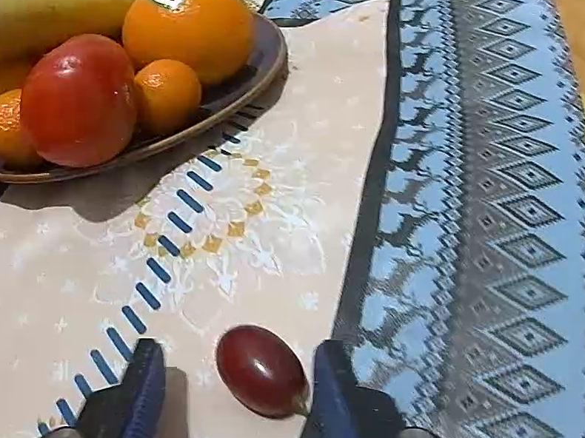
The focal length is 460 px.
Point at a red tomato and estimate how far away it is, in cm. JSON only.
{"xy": [77, 95], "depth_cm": 14.7}
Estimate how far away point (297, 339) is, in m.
0.132
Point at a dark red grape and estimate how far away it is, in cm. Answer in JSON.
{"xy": [258, 365], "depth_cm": 11.6}
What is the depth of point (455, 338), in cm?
11.8
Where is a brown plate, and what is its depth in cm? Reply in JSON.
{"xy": [249, 78], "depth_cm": 21.1}
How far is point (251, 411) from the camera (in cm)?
12.1
